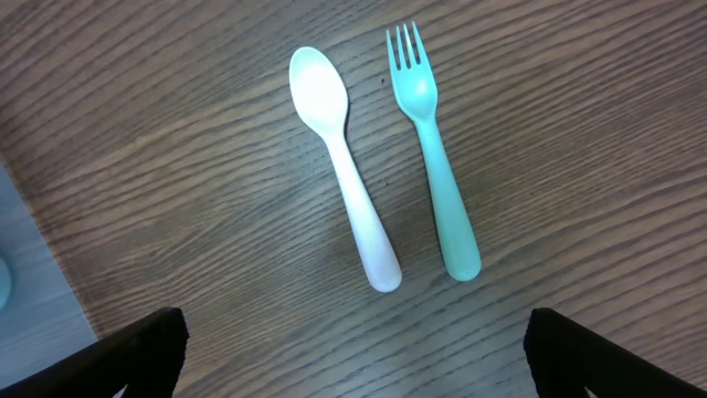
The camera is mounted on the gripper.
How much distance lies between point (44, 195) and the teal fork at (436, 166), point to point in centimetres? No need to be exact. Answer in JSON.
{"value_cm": 27}

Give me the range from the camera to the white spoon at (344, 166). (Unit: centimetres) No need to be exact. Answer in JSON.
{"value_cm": 22}

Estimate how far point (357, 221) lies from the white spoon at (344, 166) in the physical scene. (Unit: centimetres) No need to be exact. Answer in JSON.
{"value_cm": 4}

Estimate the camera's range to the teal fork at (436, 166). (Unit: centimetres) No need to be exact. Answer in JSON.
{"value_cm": 22}

